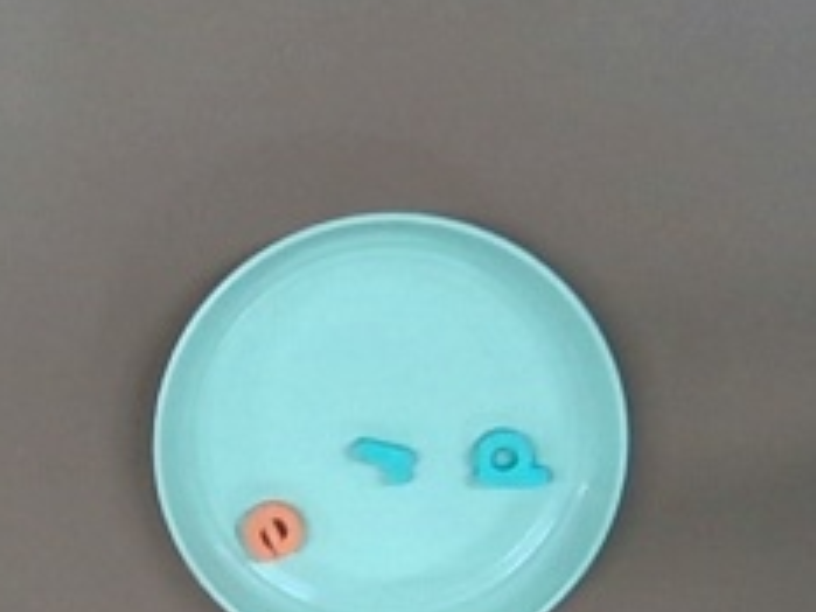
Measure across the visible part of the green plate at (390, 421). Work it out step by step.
Physical span ≈ 19.8 cm
Edge pixels: (155, 442), (625, 442)
Apparent span = 625 - 155 = 470 px
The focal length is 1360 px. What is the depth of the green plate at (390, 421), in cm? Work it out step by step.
Depth = focal length × physical span / apparent span = 1360 × 19.8 / 470 = 57.3 cm
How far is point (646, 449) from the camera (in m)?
0.590
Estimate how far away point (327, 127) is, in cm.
56.5
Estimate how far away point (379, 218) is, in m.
0.548
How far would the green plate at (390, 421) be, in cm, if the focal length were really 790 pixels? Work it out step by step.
Depth = focal length × physical span / apparent span = 790 × 19.8 / 470 = 33.3 cm
